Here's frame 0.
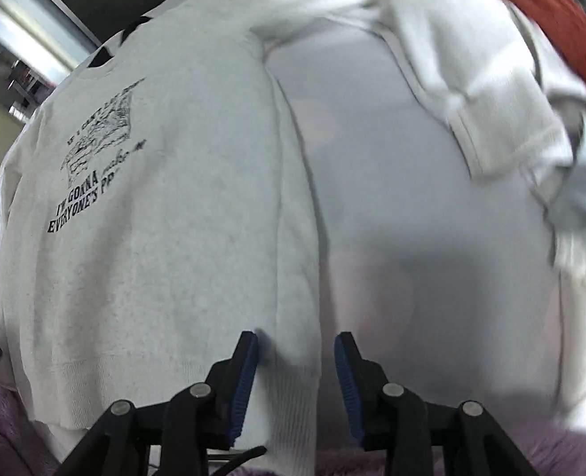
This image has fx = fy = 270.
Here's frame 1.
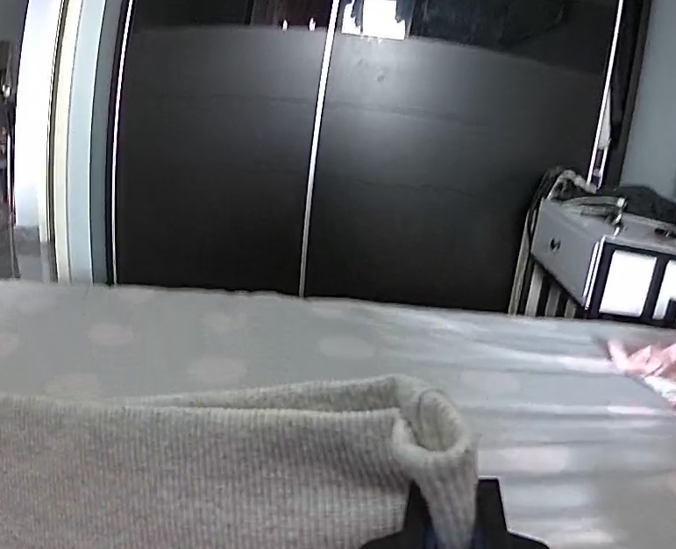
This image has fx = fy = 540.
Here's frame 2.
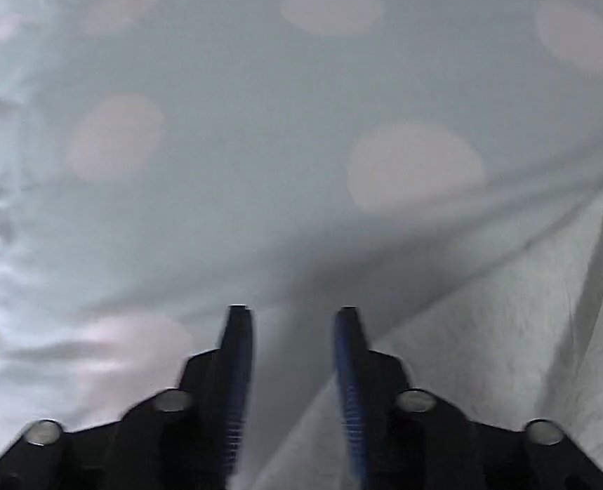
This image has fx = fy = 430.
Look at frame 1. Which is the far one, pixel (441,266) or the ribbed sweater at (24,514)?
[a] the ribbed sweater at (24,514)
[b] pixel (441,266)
b
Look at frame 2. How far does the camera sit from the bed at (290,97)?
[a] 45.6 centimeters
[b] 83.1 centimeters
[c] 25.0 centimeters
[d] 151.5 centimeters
c
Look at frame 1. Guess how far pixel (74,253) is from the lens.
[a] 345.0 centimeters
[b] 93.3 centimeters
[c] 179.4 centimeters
c
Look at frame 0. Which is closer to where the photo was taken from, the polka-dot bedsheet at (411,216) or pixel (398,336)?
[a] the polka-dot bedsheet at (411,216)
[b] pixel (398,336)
b
